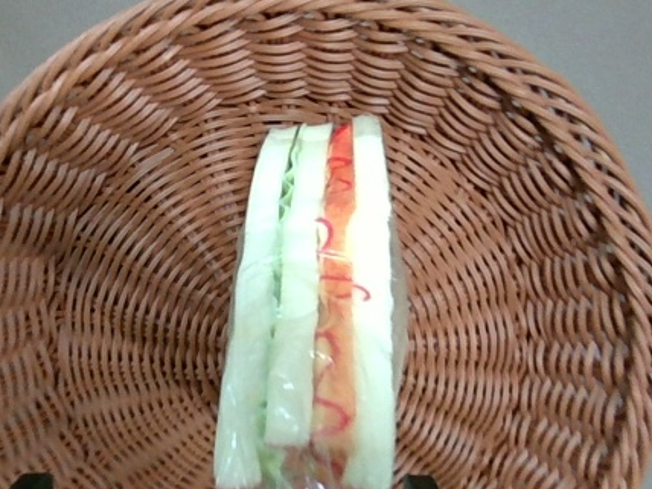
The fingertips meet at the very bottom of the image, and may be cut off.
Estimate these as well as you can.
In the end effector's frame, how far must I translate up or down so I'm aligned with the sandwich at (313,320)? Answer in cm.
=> 4.1 cm up
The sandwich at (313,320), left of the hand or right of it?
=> Right
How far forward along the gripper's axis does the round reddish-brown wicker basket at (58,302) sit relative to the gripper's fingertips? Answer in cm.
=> 11.4 cm
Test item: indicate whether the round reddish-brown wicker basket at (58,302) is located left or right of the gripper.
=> Left
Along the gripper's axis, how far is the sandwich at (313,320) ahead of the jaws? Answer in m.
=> 0.022 m
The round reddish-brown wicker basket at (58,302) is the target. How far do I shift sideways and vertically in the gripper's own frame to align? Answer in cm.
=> 8.7 cm left, 3.0 cm up
